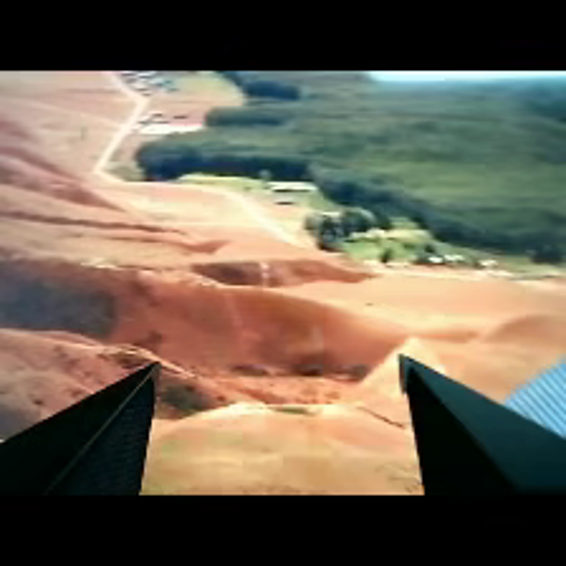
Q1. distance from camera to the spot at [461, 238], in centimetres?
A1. About 32.0 cm.

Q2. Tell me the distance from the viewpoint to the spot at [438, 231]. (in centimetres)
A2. About 32.3 cm.

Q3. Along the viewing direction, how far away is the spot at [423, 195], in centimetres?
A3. About 33.5 cm.

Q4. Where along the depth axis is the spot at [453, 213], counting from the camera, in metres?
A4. About 0.329 m.

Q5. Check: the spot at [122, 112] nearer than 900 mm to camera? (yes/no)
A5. Yes.

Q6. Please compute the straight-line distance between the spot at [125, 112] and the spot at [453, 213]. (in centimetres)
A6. About 20.5 cm.

